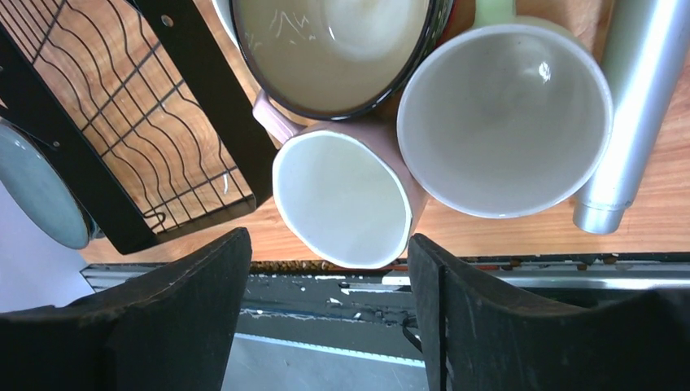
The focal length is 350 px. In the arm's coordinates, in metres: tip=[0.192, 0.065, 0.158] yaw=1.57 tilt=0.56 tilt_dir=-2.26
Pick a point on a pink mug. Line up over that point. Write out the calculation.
Pink mug: at (351, 197)
Spot straight below the gripper: (369, 186)
Error right in the picture ≈ -0.012 m
Error up in the picture ≈ -0.011 m
Picture right, in the arm's axes = (cos(yaw), sin(yaw)) = (cos(1.57), sin(1.57)) = (0.001, 1.000)
Picture up, in the arm's axes = (-sin(yaw), cos(yaw)) = (-1.000, 0.001)
Move = error right × picture right + error up × picture up = -0.012 × (0.001, 1.000) + (-0.011) × (-1.000, 0.001) = (0.011, -0.012) m
Goal = tip + move = (0.192, 0.065) + (0.011, -0.012) = (0.203, 0.053) m
Length of the move = √(0.011² + (-0.012)²) = 0.016 m
Lined up to begin with (within 0.02 m)? 0.016 < 0.02, so yes
